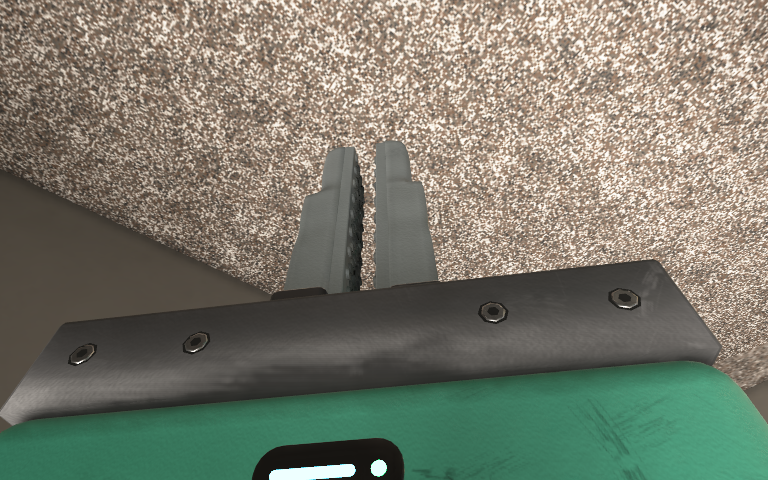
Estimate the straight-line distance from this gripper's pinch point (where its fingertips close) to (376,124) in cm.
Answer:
95.9

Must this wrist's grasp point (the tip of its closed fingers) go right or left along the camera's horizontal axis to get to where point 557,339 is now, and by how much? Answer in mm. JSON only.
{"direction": "right", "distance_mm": 31}

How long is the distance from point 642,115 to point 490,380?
1.216 m

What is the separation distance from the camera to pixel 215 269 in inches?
54.43

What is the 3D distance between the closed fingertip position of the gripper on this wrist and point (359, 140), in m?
0.978

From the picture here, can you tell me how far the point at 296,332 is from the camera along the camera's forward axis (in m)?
0.075

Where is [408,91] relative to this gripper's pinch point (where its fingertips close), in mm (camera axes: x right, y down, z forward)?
(62, -319, 873)

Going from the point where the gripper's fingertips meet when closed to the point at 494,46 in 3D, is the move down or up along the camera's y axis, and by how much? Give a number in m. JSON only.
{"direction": "up", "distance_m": 0.397}

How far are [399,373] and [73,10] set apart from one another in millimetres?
1194

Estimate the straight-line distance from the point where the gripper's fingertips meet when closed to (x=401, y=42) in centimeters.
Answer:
90.2

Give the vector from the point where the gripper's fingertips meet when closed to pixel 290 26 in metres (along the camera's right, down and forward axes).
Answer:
(-0.194, -0.429, 0.786)

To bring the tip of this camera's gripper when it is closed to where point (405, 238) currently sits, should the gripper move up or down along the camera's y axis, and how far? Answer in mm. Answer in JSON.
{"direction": "down", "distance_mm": 26}

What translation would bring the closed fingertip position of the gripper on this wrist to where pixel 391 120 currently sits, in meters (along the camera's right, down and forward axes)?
(0.023, -0.264, 0.917)

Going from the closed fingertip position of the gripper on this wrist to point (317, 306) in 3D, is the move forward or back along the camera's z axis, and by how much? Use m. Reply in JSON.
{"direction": "back", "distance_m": 0.084}

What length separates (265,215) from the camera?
49.55 inches

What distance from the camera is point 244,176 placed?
118.0 centimetres

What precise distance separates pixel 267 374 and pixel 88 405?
2.8cm

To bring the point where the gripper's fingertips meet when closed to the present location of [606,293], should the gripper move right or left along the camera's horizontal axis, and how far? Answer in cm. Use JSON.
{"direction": "right", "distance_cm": 4.1}

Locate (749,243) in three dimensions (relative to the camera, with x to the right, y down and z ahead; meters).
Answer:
(1.079, 0.010, 1.314)

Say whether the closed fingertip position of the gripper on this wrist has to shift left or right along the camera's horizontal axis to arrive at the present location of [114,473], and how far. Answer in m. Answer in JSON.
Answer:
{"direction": "left", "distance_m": 0.031}
